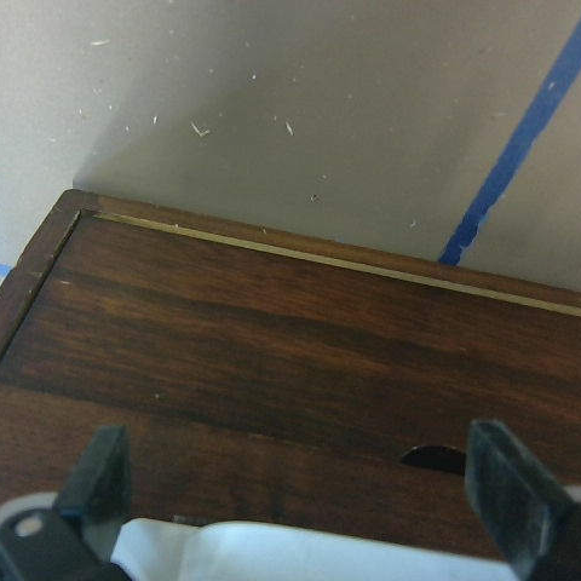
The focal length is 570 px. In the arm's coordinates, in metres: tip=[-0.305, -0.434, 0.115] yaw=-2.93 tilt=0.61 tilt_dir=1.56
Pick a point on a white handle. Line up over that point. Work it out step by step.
White handle: pixel (260, 550)
Going straight down, the gripper lands at: (328, 175)
Error right in the image ≈ -0.006 m
Error up in the image ≈ -0.012 m
Image right, in the arm's axes = (cos(yaw), sin(yaw)) = (cos(-2.93), sin(-2.93)) = (-0.978, -0.210)
Image up, in the arm's axes = (-sin(yaw), cos(yaw)) = (0.210, -0.978)
Move = error right × image right + error up × image up = -0.006 × (-0.978, -0.210) + (-0.012) × (0.210, -0.978) = (0.003, 0.013) m
Target = tip + move = (-0.305, -0.434) + (0.003, 0.013) = (-0.302, -0.421) m
Length of the move = √(0.003² + 0.013²) = 0.013 m
Lined up to begin with (within 0.02 m)? 0.013 < 0.02, so yes
